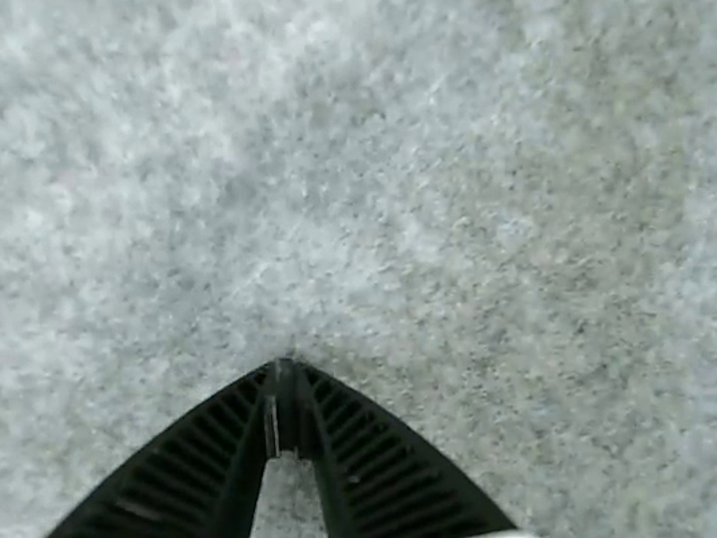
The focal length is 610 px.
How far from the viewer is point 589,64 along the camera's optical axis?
0.115 metres

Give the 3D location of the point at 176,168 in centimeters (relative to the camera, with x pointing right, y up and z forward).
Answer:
(-3.1, 1.7, 10.4)

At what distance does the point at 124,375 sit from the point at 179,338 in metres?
0.012

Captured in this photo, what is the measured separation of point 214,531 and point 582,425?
0.281 ft

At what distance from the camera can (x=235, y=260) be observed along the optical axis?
0.110 metres

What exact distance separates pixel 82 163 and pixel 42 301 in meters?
0.026

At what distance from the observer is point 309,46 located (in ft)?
0.339

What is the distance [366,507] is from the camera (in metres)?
0.088

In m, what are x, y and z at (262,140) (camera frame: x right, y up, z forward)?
(-0.017, 0.022, 0.105)

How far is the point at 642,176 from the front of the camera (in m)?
0.122

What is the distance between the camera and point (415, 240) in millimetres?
117

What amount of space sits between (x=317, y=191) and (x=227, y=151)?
1.7 centimetres

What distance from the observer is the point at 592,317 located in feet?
0.421

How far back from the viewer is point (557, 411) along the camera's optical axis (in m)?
0.132

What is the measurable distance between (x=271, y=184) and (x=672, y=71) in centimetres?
7.7

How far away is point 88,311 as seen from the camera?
0.107 m

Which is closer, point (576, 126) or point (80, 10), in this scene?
point (80, 10)

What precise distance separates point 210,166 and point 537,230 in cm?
6.3

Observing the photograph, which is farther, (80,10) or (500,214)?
(500,214)

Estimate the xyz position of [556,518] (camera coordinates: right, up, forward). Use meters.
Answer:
(0.044, -0.056, 0.139)

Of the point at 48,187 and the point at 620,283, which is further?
the point at 620,283
